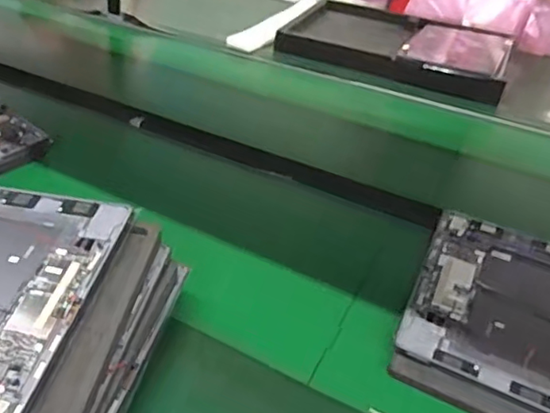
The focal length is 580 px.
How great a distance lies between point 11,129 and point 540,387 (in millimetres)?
718

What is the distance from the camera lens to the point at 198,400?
1.720ft

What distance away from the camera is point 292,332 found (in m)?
0.598

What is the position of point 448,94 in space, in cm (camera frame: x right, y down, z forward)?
(30.3, -20.2, 109.4)

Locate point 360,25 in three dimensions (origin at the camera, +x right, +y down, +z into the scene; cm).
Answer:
(17.6, -38.3, 125.1)

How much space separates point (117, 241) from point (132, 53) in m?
0.878

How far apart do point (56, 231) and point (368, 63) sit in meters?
0.740

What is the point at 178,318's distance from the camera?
548 millimetres

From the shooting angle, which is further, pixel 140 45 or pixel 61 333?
pixel 140 45

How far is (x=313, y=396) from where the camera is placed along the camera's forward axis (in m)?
0.552

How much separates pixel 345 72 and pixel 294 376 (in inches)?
28.09

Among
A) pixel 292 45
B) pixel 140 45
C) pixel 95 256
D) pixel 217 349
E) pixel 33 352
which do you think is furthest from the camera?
pixel 140 45

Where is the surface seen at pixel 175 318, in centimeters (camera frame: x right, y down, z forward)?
(-9.6, 10.6, 54.7)

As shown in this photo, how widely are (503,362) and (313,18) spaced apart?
85.2cm

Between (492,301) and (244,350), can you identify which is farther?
(492,301)

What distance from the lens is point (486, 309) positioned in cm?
64.9

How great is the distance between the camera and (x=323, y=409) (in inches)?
21.51

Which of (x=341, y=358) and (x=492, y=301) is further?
(x=492, y=301)

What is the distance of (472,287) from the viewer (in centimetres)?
66.3

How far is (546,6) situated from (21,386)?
112.5cm

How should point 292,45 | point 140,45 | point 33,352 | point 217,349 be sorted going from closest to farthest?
point 33,352 < point 217,349 < point 292,45 < point 140,45

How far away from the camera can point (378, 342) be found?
2.022 feet

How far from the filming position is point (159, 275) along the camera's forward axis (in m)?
0.533
